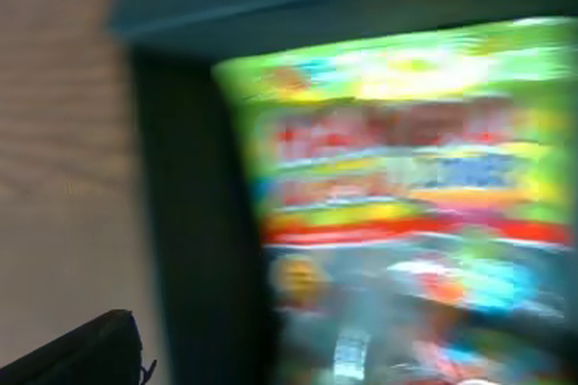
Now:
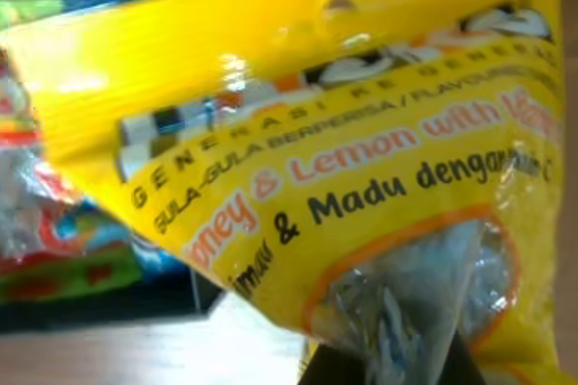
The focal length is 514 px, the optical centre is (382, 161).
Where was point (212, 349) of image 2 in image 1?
out of view
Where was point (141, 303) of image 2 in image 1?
out of view
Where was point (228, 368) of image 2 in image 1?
out of view
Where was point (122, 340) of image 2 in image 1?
out of view
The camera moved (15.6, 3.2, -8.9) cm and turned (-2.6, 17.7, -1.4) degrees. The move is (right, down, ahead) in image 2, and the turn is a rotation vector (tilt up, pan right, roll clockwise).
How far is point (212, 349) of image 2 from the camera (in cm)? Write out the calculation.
Match in image 1: out of view, so can't triangulate
Depth ≈ 33.7 cm
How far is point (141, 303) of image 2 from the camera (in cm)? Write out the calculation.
Match in image 1: out of view, so can't triangulate
Depth ≈ 27.0 cm
